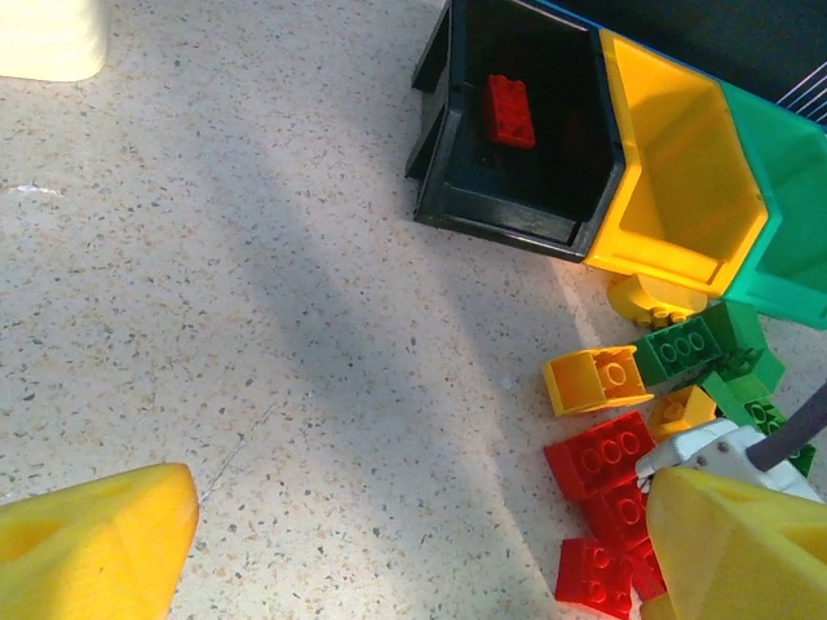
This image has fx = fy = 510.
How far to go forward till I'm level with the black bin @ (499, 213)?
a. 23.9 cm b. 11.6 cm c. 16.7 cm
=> a
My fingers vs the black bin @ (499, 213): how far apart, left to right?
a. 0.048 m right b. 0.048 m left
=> a
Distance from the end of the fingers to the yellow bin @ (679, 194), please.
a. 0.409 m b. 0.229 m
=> a
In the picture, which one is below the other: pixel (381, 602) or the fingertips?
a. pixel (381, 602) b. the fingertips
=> a
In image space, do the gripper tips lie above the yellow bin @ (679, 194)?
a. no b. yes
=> a
